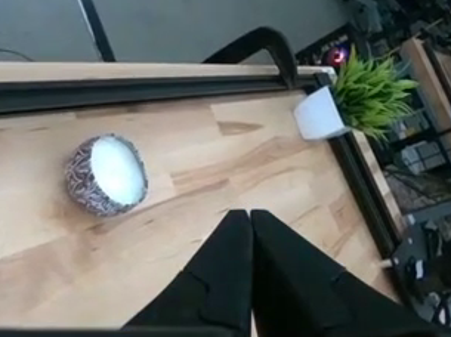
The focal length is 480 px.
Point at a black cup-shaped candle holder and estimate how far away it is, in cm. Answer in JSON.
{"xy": [107, 179], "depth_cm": 35.7}
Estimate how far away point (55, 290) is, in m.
0.326
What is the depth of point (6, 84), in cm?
34.8
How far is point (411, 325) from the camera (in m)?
0.055
